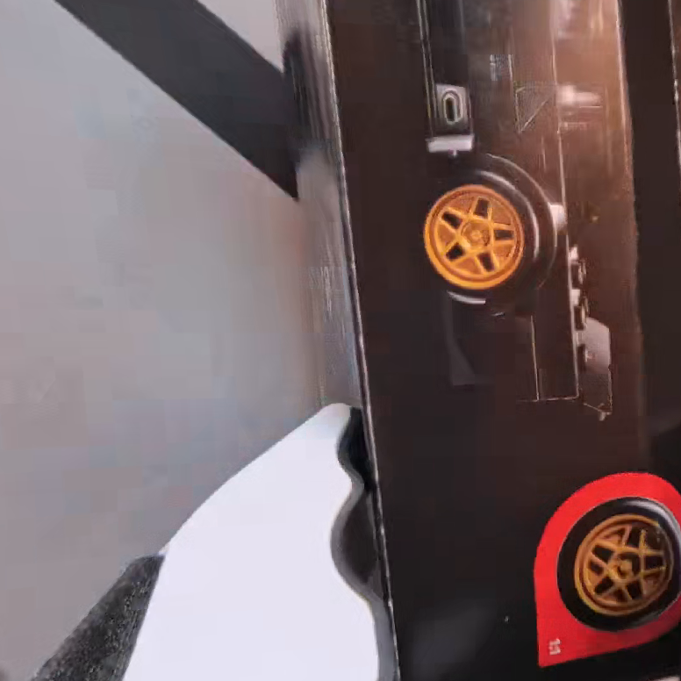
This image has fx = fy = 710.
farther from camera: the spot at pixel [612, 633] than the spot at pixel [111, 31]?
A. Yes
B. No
B. No
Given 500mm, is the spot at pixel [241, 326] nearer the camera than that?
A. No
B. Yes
B. Yes
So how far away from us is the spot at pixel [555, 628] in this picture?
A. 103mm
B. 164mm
A. 103mm
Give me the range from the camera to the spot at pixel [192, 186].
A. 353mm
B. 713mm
A. 353mm
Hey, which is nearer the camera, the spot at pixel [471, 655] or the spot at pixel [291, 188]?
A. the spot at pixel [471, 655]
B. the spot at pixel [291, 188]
A. the spot at pixel [471, 655]
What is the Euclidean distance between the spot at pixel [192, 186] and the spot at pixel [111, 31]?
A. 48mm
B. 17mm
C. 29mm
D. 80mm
D. 80mm
